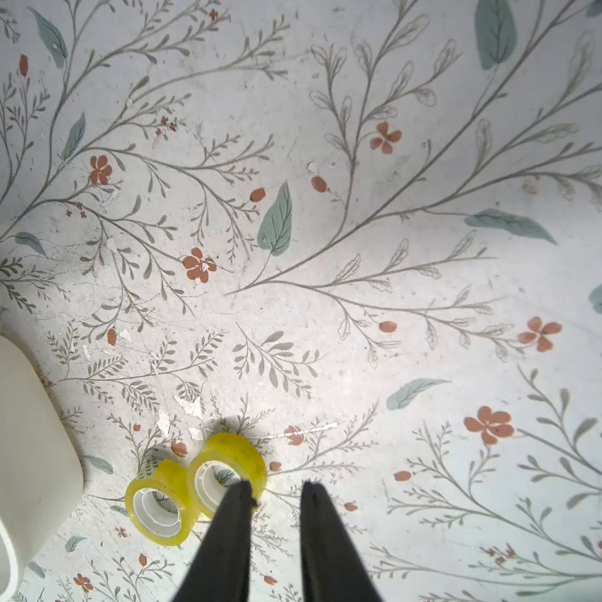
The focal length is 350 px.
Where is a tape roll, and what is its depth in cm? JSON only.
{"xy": [229, 458], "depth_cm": 20.0}
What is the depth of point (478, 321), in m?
0.159
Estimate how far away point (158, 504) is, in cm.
23.9
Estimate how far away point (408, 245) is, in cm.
16.0
